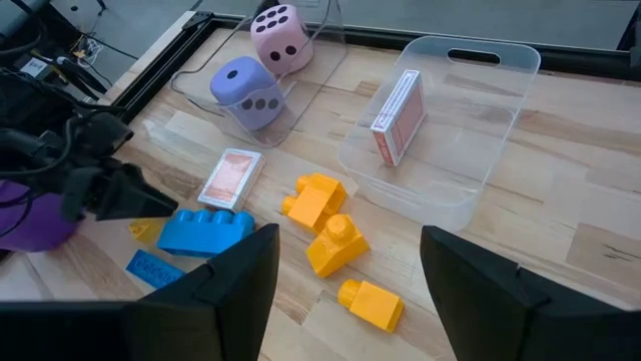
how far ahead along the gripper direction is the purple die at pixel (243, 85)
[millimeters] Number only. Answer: 371
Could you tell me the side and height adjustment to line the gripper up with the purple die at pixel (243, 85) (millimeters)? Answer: 118 left; 22 up
